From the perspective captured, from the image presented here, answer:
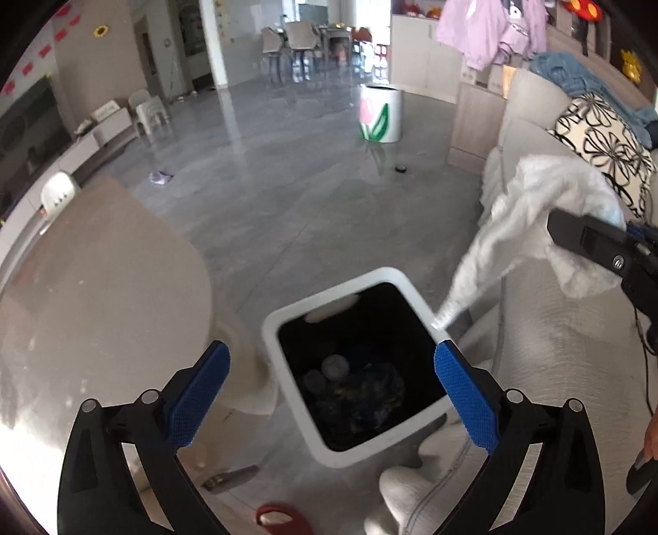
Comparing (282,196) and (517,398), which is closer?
(517,398)

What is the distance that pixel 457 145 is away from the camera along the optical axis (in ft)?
3.02

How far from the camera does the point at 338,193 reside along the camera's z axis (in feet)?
2.87

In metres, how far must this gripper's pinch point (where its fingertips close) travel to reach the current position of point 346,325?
0.25

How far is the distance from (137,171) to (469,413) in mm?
1977

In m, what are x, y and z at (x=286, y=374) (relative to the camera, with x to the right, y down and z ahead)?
(-0.046, 0.104, 0.251)

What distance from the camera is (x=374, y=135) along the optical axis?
1.11m

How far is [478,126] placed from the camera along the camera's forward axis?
791 millimetres

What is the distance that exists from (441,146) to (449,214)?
1.919 feet

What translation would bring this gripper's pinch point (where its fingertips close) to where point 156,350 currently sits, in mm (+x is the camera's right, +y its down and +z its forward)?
(-123, 18, 12)

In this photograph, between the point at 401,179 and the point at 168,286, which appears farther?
the point at 401,179

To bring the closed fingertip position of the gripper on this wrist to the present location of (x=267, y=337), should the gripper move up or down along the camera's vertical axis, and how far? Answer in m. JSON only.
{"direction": "down", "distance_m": 0.035}

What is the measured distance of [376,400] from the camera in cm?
42.1

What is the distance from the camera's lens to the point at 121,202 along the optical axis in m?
0.27

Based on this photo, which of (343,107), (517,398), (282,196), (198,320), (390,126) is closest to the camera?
(517,398)

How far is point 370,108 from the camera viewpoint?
1.00 meters

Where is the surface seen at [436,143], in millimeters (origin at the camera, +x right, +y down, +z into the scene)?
(563, -702, 1129)

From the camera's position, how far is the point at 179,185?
1029mm

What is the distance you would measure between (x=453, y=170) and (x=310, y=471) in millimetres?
1182

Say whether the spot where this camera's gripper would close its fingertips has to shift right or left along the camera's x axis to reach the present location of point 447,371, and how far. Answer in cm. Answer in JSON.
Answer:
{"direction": "right", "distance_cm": 5.0}

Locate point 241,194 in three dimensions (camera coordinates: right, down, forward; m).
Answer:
(-0.350, -0.318, 0.918)

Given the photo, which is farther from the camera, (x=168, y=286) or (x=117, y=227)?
(x=117, y=227)

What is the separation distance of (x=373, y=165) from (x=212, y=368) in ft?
3.45

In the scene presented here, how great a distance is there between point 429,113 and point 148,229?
6.274 ft

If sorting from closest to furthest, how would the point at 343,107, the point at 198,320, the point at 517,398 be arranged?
1. the point at 517,398
2. the point at 198,320
3. the point at 343,107

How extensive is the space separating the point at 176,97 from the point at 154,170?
3161mm

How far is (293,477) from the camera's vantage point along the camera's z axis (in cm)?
37.9
